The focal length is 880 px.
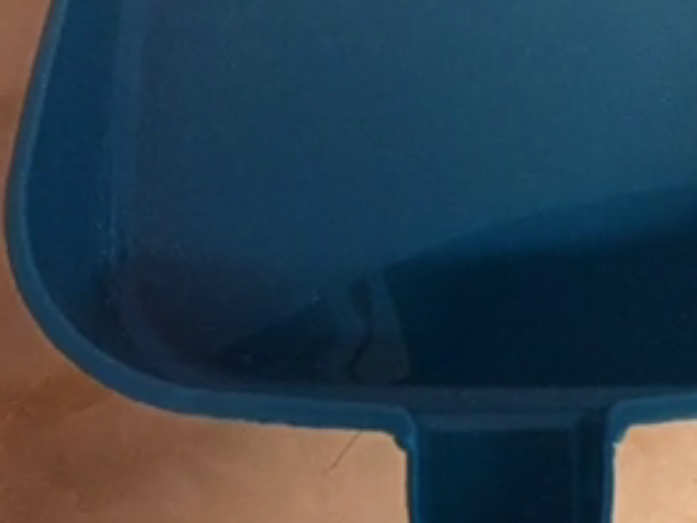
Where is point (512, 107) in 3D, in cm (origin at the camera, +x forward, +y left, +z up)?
(12.0, -2.3, 2.2)

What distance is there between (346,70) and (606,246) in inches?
1.71

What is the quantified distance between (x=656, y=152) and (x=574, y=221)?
0.02m

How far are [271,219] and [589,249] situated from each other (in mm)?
43

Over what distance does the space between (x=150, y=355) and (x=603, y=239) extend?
0.202 ft

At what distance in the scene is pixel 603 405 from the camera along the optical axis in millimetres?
80

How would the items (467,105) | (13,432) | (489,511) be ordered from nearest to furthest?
(489,511) → (467,105) → (13,432)

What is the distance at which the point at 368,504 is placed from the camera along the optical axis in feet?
0.55

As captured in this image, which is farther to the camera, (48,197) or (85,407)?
(85,407)

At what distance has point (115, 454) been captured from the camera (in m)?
0.16

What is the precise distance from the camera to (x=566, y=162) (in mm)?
117

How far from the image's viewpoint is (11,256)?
91 millimetres

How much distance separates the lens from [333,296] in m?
0.11

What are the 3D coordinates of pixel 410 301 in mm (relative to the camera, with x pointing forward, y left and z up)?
(113, -8, -5)

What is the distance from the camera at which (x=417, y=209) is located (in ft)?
0.38

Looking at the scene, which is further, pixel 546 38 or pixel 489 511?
pixel 546 38

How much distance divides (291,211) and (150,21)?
0.04 meters

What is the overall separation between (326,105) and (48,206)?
4.1 cm

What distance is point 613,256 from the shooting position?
0.11m

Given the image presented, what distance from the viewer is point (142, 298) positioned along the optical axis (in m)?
0.11

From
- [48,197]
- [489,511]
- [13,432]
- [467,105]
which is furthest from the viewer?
[13,432]

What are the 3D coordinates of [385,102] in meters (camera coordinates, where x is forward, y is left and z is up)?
(0.120, -0.005, 0.022)

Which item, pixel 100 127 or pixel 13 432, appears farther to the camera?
pixel 13 432
